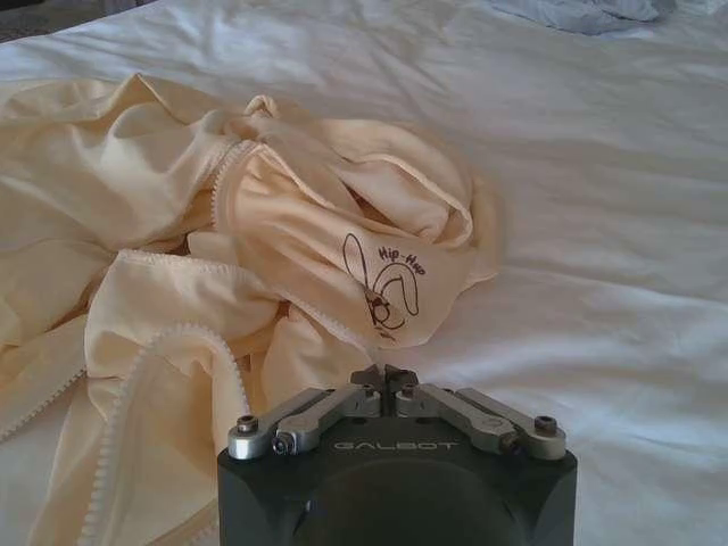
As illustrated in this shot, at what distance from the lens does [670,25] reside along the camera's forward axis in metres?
0.879

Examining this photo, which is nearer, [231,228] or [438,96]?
[231,228]

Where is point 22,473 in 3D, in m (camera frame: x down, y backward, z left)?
(0.090, -0.200, 0.153)

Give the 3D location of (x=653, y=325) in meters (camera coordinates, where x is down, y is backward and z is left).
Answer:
(0.033, -0.291, -0.193)

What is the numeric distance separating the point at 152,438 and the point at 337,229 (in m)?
0.139

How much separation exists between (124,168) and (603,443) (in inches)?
12.22

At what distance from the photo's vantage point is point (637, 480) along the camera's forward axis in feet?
0.718

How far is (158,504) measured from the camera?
0.182 metres

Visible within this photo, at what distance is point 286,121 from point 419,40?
18.34 inches

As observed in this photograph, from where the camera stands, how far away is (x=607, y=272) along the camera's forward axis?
32.3cm

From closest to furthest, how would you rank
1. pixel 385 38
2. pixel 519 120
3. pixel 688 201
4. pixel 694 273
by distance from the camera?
pixel 694 273 < pixel 688 201 < pixel 519 120 < pixel 385 38

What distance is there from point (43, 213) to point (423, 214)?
22.5 cm

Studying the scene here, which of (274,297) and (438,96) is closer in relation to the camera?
(274,297)

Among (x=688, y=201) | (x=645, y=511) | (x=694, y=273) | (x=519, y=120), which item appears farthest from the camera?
(x=519, y=120)

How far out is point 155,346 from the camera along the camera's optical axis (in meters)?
0.194

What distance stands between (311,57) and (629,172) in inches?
16.31

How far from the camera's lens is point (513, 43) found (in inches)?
28.70

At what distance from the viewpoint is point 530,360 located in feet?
0.872

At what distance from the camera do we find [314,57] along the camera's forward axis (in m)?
0.596

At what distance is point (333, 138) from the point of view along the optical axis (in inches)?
12.94

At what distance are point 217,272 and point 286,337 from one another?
50 mm

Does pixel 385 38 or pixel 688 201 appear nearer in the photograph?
pixel 688 201

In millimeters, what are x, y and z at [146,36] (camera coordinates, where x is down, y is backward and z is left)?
(-336, -620, 299)
